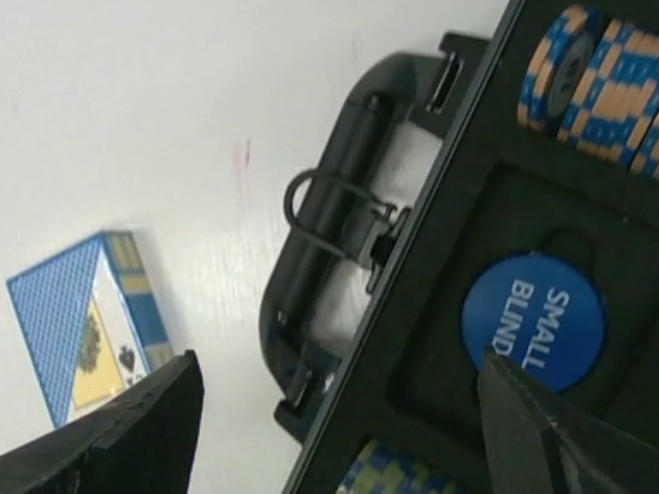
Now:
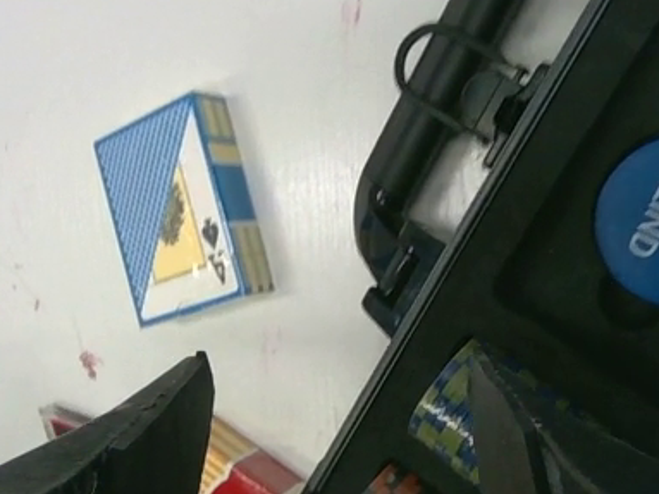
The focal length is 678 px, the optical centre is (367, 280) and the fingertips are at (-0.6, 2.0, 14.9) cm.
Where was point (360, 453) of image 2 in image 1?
out of view
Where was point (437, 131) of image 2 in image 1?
[325, 259]
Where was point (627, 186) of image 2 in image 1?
[483, 300]
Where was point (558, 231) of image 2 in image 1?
[432, 341]
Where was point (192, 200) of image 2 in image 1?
[107, 329]
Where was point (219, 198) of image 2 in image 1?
[133, 325]
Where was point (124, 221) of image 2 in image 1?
[41, 352]
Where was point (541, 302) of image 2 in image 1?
[426, 400]
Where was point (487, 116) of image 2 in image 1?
[366, 247]
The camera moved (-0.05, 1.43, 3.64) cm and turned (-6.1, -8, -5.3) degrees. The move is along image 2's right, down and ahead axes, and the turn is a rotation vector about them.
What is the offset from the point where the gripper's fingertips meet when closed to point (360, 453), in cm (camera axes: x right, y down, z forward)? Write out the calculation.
In image 1: out of view, so can't triangulate
Estimated depth ≈ 22.5 cm
Right of the camera = (x − centre x) × depth ÷ focal length = (360 − 367) × 22.5 ÷ 678 = -0.2 cm
Down from the camera = (y − centre y) × depth ÷ focal length = (453 − 280) × 22.5 ÷ 678 = 5.7 cm
Offset = (right, down, depth) − fingertips = (-0.2, 5.7, 22.5) − (-0.6, 2.0, 14.9) = (0.4, 3.7, 7.6) cm
Is that point where the fingertips would close? no
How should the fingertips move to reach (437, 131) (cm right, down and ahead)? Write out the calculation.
In image 1: (325, 259)
Lens distortion: small
With the camera's turn undone = (325, 259) rotated by (6.1, 8, 5.3) degrees = (425, 187)
Parallax in y = 187 − 131 = 56 px
Pixels from centre = 187 − 280 = -93 px
Depth = (focal length × move down − pixels from centre × move ahead) ÷ parallax = (678 × 1.43 − (-93) × 3.64) ÷ 56 = (969.54 − (-338.52)) ÷ 56 = 1308.06 ÷ 56 = 23.4 cm
Right of the camera = (x − centre x) × depth ÷ focal length = (437 − 367) × 23.4 ÷ 678 = 2.4 cm
Down from the camera = (y − centre y) × depth ÷ focal length = (131 − 280) × 23.4 ÷ 678 = -5.1 cm
Offset = (right, down, depth) − fingertips = (2.4, -5.1, 23.4) − (-0.6, 2.0, 14.9) = (3.0, -7.1, 8.5) cm
Is that point where the fingertips would close? no
